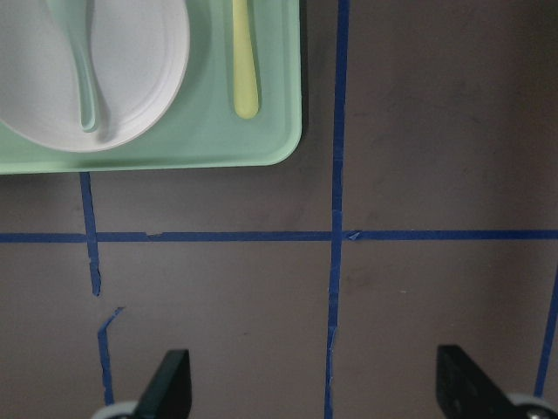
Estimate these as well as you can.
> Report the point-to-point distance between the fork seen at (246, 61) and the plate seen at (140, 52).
93 mm.
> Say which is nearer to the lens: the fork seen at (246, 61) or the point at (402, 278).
The fork seen at (246, 61).
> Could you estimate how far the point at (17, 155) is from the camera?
380 mm.
